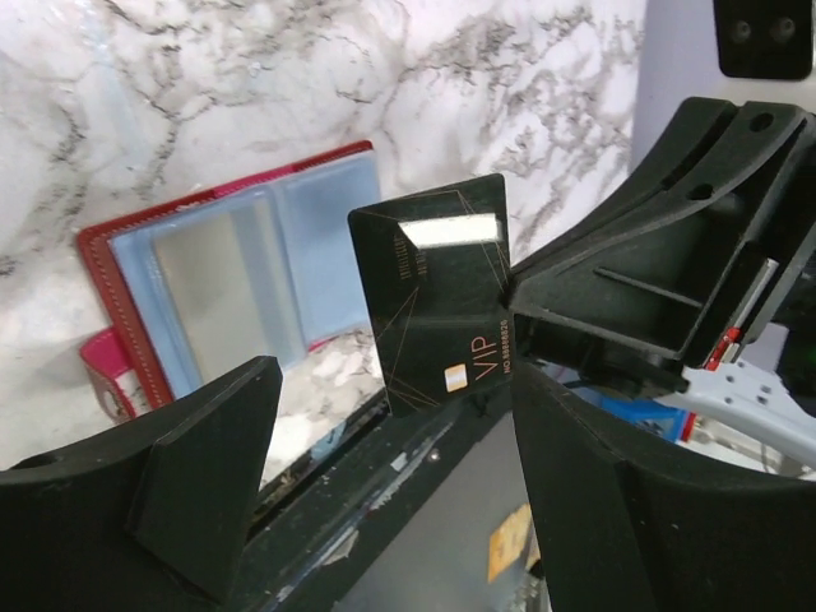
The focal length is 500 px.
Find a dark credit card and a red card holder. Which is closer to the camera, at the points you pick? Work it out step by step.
Dark credit card: at (431, 251), depth ~ 16.4 cm
Red card holder: at (117, 351), depth ~ 20.4 cm
Depths: 16.4 < 20.4
Closer: dark credit card
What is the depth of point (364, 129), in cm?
28.0
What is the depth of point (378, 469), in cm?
38.3
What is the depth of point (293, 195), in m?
0.242
